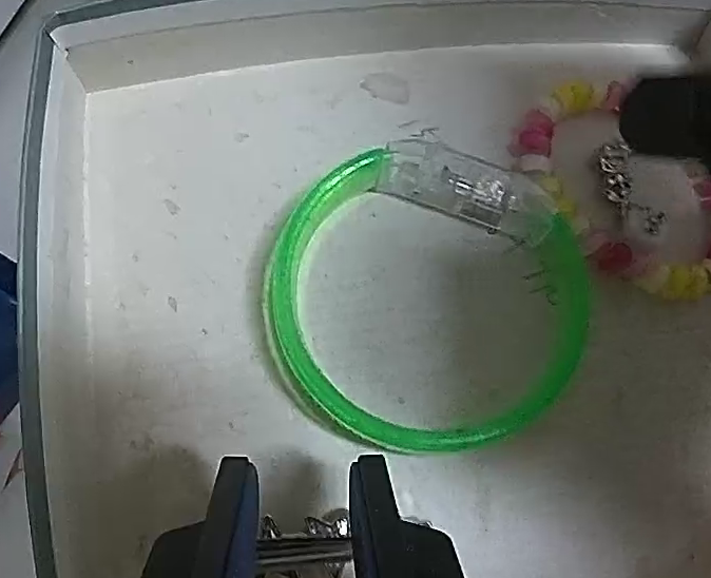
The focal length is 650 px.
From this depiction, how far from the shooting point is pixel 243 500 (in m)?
0.104

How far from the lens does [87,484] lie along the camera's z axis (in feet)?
0.462

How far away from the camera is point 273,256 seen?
0.154 metres

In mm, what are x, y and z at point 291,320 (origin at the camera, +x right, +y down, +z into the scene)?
(-15, 7, 150)

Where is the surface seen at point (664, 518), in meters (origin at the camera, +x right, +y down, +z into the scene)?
(0.081, 0.058, 0.149)

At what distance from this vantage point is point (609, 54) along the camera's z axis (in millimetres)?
187

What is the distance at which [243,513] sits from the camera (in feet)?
0.332

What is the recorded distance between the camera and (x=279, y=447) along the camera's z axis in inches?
5.92

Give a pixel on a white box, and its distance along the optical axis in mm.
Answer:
(46, 244), 138 mm

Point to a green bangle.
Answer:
[429, 301]

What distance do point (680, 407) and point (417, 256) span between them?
8.2cm

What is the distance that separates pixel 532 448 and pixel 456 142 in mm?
83

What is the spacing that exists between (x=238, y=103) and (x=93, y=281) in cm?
6.4

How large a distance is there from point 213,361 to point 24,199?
60mm

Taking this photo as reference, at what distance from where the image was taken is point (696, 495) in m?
0.151

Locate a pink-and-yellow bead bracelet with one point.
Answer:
[635,200]

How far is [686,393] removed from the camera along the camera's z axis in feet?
0.519

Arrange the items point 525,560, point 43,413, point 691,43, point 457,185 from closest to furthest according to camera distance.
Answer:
point 43,413
point 525,560
point 457,185
point 691,43

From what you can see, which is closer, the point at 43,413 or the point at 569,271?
the point at 43,413

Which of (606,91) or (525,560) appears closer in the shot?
(525,560)
